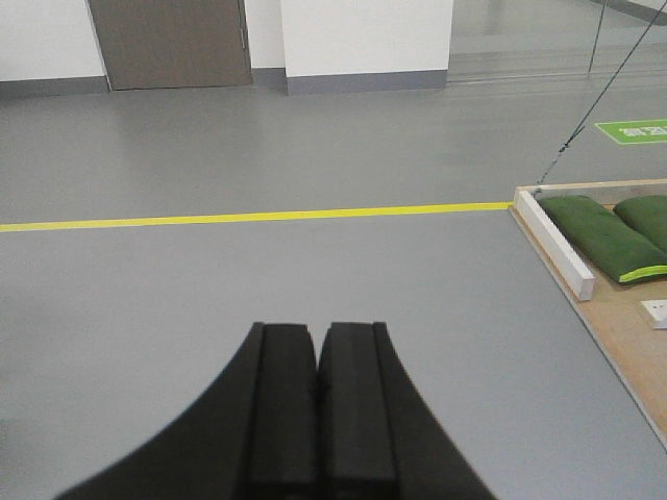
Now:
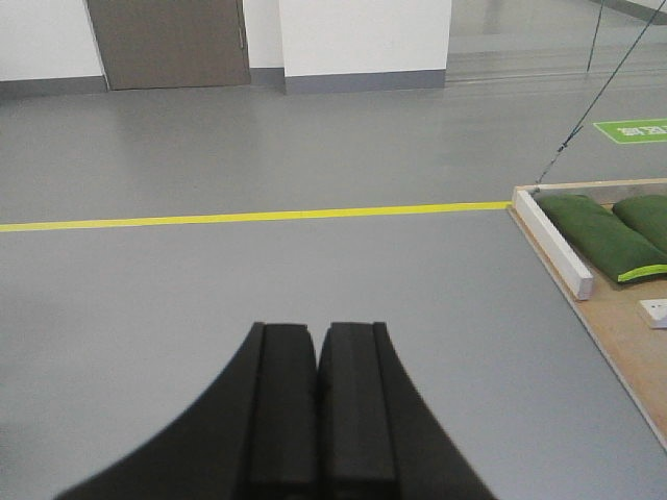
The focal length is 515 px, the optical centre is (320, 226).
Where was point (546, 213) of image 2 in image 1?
[548, 213]
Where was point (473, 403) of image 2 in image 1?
[475, 403]
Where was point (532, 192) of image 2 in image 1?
[533, 192]
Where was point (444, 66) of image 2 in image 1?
[446, 66]
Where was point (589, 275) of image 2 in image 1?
[590, 276]
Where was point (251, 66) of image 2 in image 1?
[253, 66]
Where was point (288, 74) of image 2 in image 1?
[289, 74]
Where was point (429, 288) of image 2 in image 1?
[431, 288]
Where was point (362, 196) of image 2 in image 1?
[363, 196]
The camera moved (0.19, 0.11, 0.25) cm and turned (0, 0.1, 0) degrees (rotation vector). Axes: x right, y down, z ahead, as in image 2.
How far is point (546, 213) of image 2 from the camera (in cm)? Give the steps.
Match in image 1: (548, 213)
Lens distortion: small
Corrected for the turn = (548, 213) rotated by (0, -0.1, 0) degrees = (547, 213)
Disparity in x = 547 - 546 = 1 px, too small to triangulate
Depth ~ 172.6 cm
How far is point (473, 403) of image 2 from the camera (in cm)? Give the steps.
Match in image 1: (475, 403)
Lens distortion: small
Corrected for the turn = (475, 403) rotated by (0, -0.1, 0) degrees = (474, 403)
Disparity in x = 474 - 473 = 1 px, too small to triangulate
Depth ~ 116.2 cm
